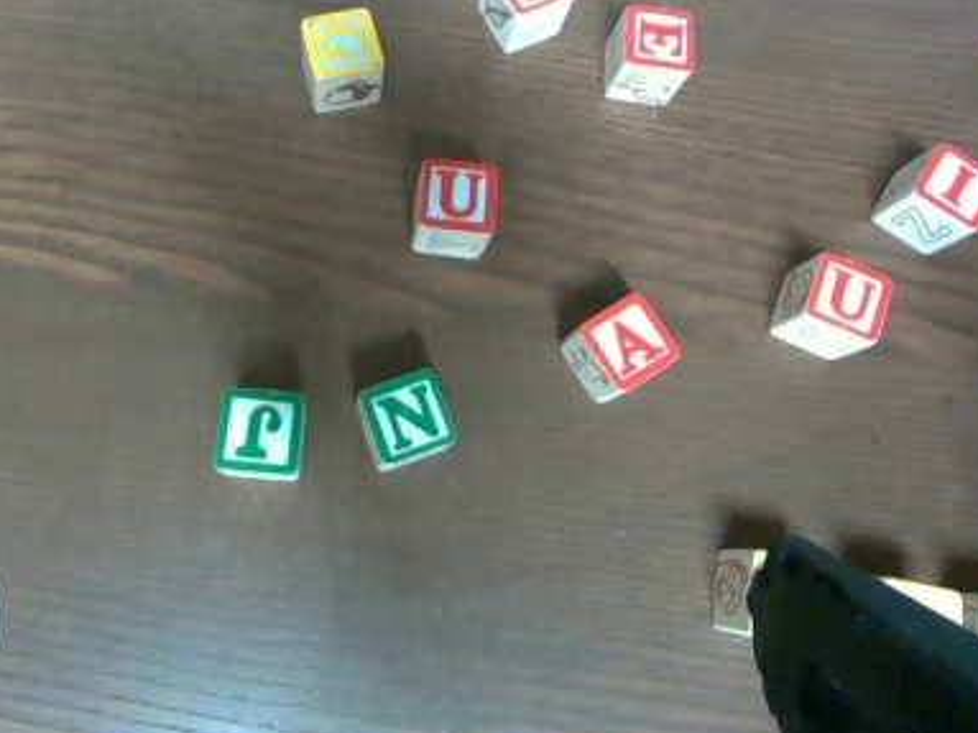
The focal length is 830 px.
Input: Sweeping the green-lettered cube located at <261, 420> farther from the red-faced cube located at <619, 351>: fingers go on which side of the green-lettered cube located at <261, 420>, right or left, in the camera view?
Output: Right
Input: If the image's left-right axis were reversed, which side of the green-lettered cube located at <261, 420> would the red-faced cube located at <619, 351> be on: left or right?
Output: Left
